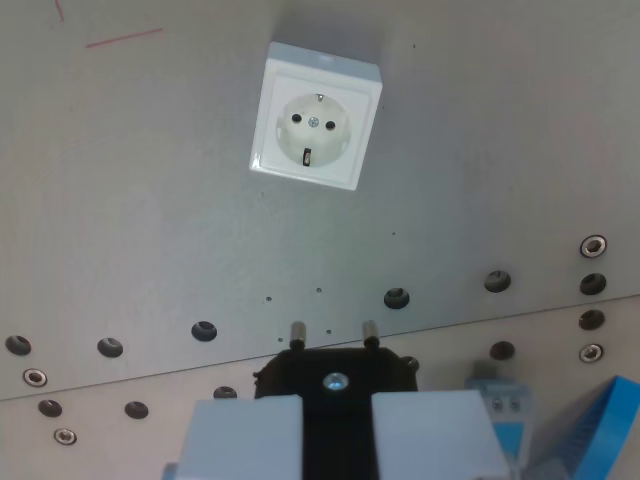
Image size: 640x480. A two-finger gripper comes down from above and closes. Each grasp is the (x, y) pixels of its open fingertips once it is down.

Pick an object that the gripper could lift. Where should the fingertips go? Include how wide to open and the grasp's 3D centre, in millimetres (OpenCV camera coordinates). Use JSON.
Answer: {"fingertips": [[241, 98], [384, 128]], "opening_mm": 83, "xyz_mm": [-6, -75, 344]}

